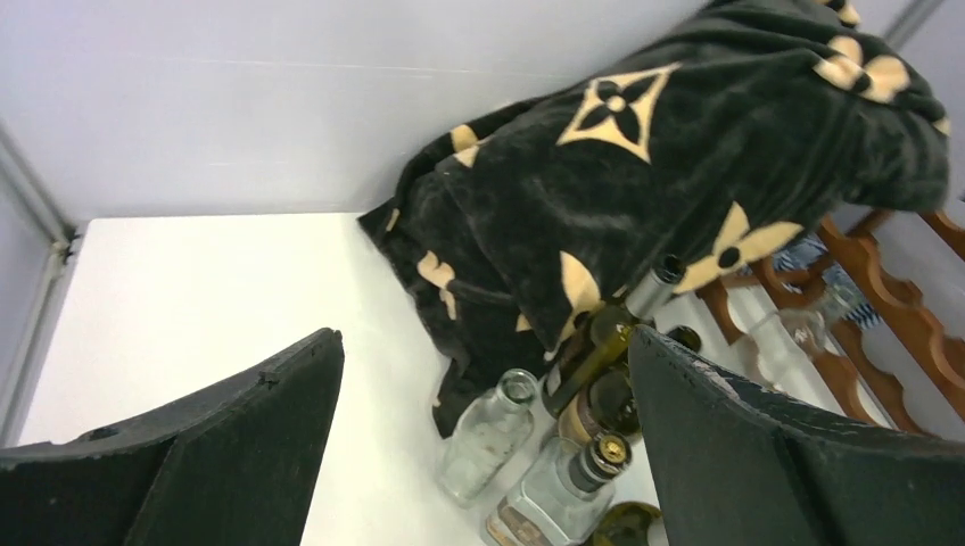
1. left shift needed to align gripper with the wine bottle at 598,344? (yes/no)
No
2. What is the projected distance from the fingertips to the wine bottle at 598,344 along the approach direction in centimetres? Leave out the unit.
18.5
